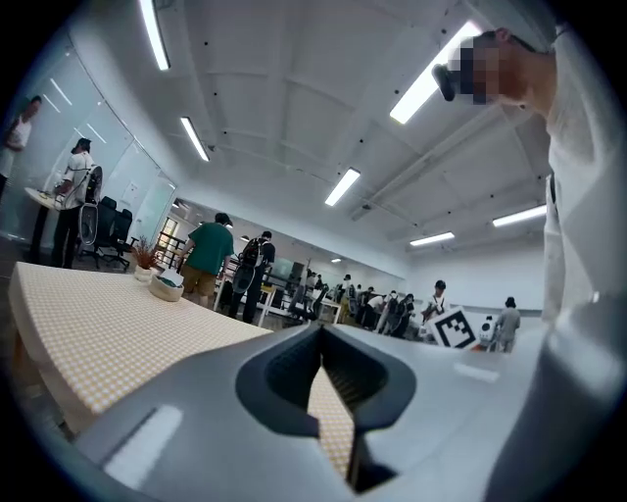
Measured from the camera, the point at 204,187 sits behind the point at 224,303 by 73 cm.
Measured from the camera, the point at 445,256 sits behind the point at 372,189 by 54 cm.
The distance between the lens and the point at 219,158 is 324 cm.
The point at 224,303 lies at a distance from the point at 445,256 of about 614 cm.
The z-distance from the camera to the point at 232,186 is 370 cm.
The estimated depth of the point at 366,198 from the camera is 357 cm.
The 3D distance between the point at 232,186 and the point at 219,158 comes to 88 cm.
